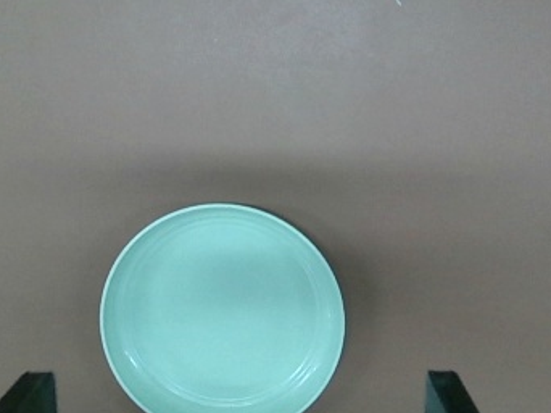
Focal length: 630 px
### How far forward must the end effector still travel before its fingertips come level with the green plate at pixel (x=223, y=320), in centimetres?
35.0

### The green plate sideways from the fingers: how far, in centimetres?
left by 4.0

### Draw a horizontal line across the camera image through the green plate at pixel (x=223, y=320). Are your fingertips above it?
no

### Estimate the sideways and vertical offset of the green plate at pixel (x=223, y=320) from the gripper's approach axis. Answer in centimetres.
left by 4.0 and down by 11.2

